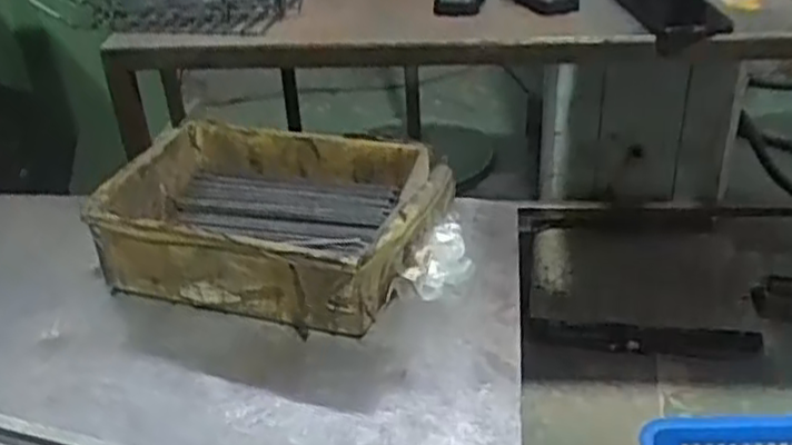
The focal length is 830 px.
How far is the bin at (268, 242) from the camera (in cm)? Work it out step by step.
Opposite edges: (82, 212), (425, 247)
Real size ≈ 28.7 cm
Size in pixels = √((425 - 82)² + (247 - 212)²) = 345 px
Depth = focal length × real size / size in pixels = 830 × 28.7 / 345 = 69.0 cm
